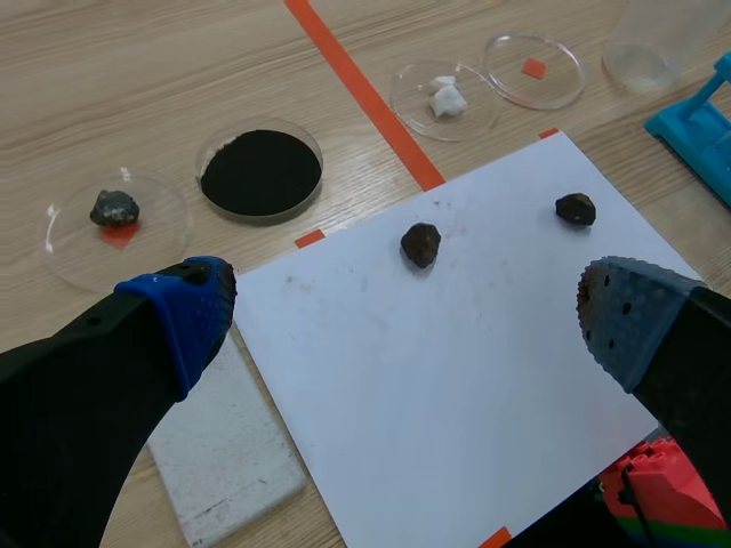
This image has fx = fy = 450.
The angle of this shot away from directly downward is 26 deg.
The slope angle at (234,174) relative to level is 3 deg.
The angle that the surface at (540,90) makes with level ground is 1 deg.
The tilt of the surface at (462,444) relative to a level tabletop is 3 deg.
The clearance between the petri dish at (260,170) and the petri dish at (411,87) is 7 centimetres.
